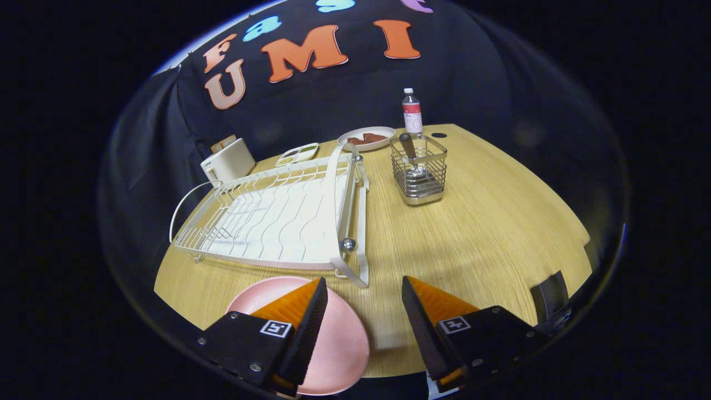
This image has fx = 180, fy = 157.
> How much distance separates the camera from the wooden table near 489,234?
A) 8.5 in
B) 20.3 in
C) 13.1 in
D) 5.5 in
A
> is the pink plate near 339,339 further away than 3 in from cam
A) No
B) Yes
B
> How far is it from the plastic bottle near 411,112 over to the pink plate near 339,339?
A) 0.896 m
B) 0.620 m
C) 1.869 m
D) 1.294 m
B
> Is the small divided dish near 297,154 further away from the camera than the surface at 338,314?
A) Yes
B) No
A
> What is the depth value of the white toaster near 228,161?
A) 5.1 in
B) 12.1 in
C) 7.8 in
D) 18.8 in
D
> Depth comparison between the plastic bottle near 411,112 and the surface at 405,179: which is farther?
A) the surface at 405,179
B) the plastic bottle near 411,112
B
